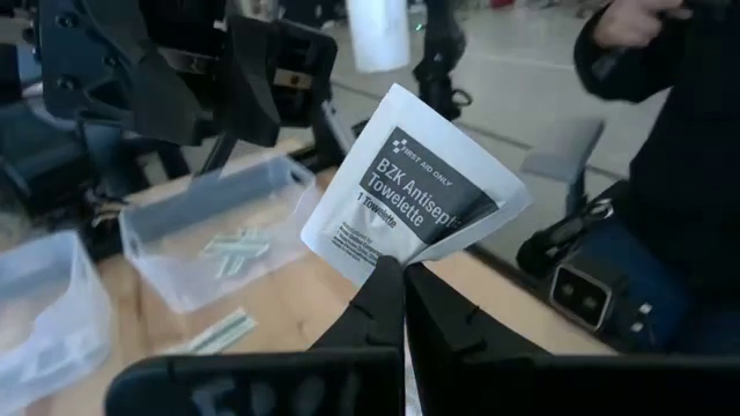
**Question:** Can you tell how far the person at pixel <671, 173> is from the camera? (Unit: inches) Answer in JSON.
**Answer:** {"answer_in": 21.6}

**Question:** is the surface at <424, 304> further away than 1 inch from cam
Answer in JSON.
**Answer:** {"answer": true}

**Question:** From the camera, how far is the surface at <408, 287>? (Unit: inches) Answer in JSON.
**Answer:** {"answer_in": 3.6}

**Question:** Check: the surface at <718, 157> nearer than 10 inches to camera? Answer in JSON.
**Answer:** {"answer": false}

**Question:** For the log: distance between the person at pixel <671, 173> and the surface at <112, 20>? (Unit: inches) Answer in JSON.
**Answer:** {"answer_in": 26.7}

